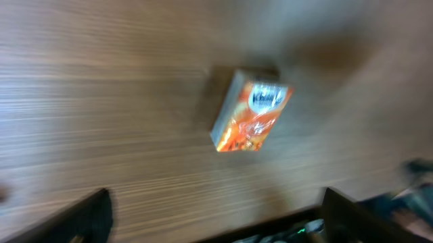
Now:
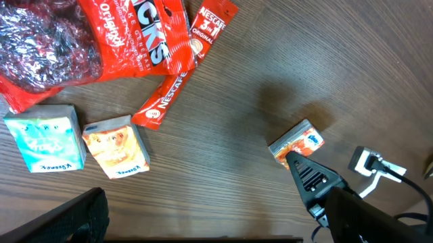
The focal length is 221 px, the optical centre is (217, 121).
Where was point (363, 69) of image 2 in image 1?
out of view
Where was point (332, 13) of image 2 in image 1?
out of view
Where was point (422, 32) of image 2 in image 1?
out of view
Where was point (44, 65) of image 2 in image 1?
out of view
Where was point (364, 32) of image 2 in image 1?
out of view
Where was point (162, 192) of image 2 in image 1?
hidden
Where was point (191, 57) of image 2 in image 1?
out of view
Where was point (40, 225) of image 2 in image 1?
on the gripper
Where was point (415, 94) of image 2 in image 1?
out of view
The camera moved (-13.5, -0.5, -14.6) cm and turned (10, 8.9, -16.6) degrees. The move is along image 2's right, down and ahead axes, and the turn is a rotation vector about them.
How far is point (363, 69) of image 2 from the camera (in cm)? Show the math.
Same point in image 1: out of view, so can't triangulate
Estimated depth ≈ 30.3 cm
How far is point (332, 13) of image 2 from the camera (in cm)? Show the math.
Same point in image 1: out of view, so can't triangulate
Estimated depth ≈ 23.9 cm
